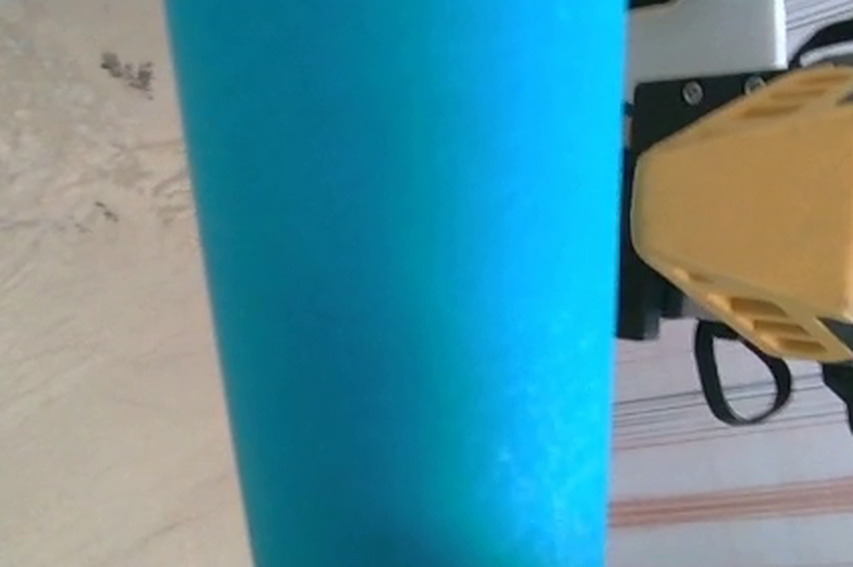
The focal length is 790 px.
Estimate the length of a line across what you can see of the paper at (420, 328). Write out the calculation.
Actual size: about 2.3 cm
Endpoints: (215, 328), (612, 328)
Size in pixels = 612 - 215 = 397 px
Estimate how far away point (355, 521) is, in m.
0.044
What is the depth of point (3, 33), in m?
0.313
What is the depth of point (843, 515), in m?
0.708
